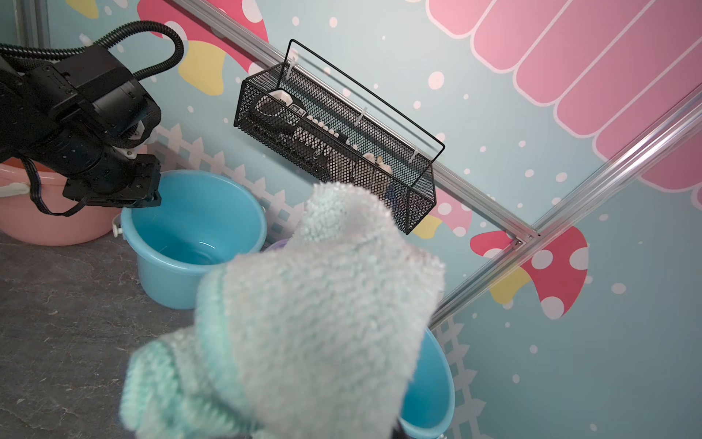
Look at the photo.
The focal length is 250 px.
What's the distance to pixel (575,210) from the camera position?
545 mm
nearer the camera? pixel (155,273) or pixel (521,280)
pixel (155,273)
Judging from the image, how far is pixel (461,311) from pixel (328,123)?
614 mm
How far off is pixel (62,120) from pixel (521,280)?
814 mm
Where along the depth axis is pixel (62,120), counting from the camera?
224 mm
